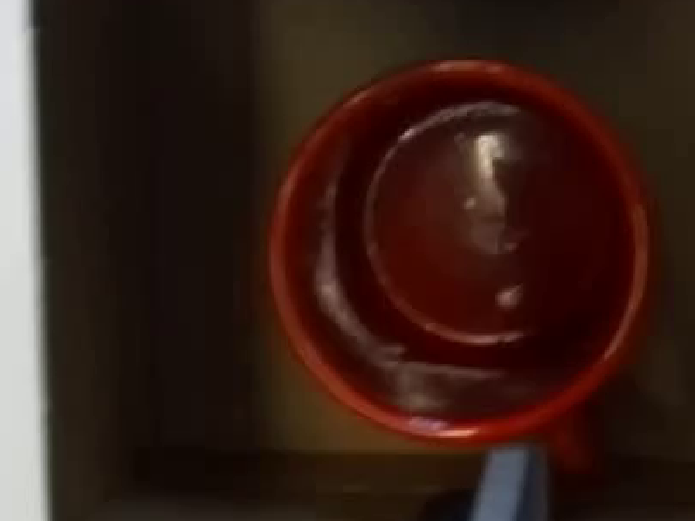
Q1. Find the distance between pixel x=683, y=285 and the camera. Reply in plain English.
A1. About 0.384 m.

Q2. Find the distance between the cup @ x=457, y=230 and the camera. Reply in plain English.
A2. About 0.392 m.

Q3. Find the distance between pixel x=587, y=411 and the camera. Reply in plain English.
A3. About 0.372 m.

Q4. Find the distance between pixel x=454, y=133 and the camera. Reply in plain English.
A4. About 0.386 m.

